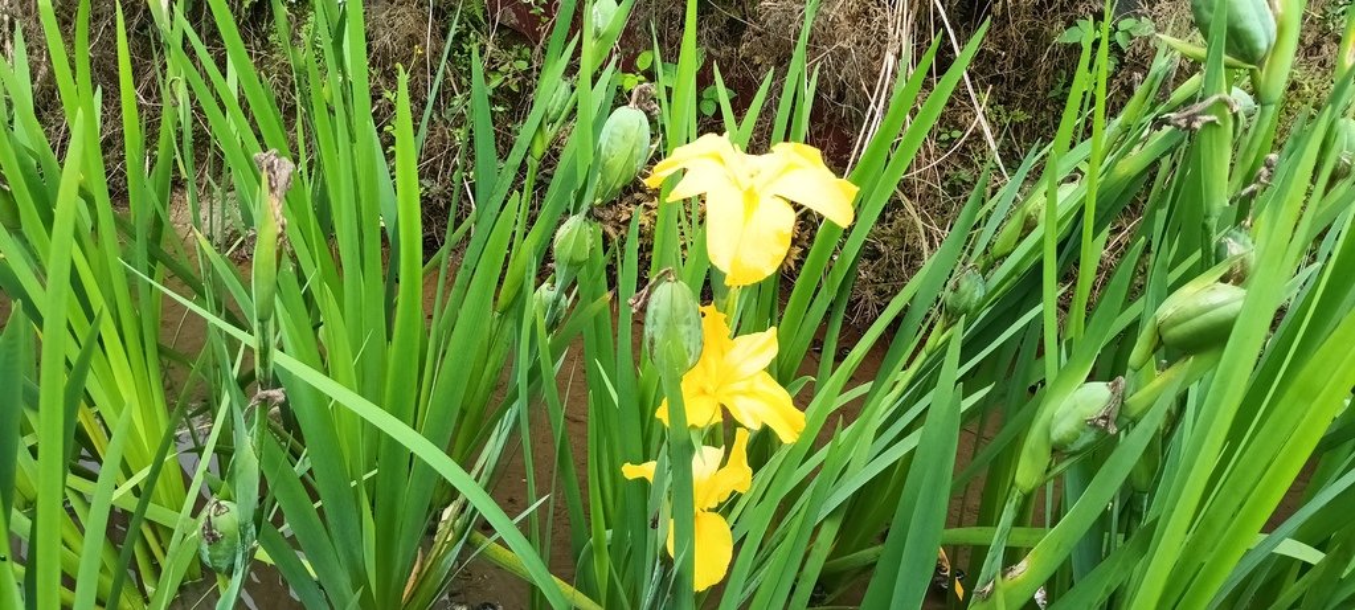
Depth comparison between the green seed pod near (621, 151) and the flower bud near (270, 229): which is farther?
green seed pod
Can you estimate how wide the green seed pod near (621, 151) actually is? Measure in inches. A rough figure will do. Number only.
1
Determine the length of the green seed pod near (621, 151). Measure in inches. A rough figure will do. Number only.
2
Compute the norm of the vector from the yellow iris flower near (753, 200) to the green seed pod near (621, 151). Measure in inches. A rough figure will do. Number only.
4
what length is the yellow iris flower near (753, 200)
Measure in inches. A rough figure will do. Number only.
3
